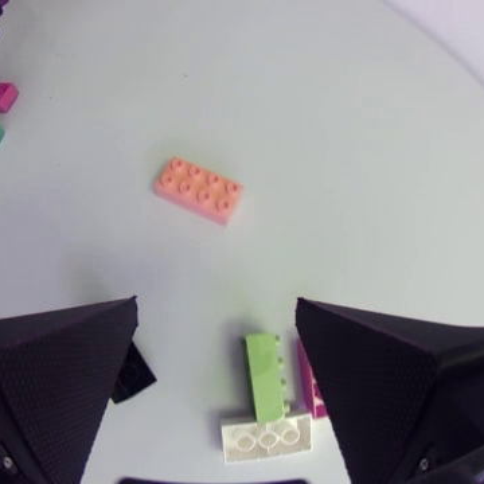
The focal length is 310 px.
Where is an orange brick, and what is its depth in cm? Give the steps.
Position in the image: (207, 194)
Edges: (162, 173), (236, 206)
Span in pixels = √((236 - 162)² + (206 - 173)²) = 81 px
Real span ≈ 6.2 cm
Depth = focal length × real span / span in pixels = 310 × 6.2 / 81 = 23.7 cm
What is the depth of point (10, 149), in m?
0.259
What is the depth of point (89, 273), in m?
0.225
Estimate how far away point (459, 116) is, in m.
0.320
